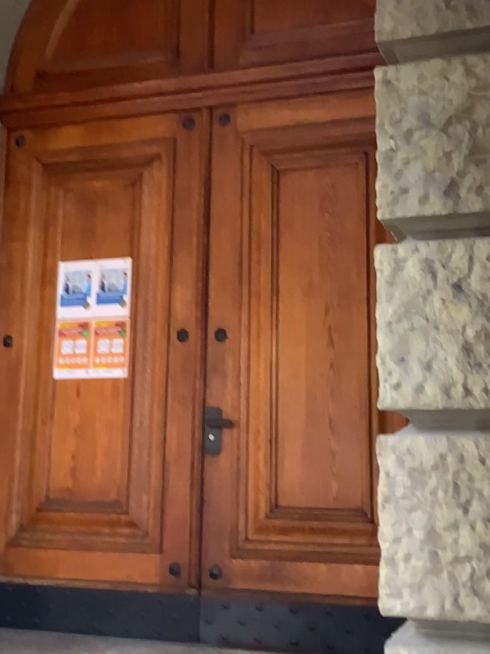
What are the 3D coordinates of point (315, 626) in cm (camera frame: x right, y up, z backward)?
(31, -129, -396)

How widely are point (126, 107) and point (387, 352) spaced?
2714 mm

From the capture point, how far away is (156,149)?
4.59 meters

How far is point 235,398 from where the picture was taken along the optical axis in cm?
426

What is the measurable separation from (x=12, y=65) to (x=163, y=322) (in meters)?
1.76

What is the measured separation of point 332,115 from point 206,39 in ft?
2.74

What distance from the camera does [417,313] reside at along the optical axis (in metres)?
2.35

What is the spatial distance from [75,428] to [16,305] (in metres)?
0.73

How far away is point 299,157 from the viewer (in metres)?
4.29

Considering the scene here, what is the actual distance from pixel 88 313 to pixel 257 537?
1.40 meters

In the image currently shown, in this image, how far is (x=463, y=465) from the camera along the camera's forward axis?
223 centimetres

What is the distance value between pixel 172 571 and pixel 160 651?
392 millimetres

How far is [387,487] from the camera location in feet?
7.67

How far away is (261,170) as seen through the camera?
436cm

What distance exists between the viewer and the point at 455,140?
92.9 inches

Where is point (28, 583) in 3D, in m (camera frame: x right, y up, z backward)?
(-1.04, -1.23, -4.45)

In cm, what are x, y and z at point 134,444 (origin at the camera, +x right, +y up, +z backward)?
(-53, -57, -442)

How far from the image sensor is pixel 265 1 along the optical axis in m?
4.46
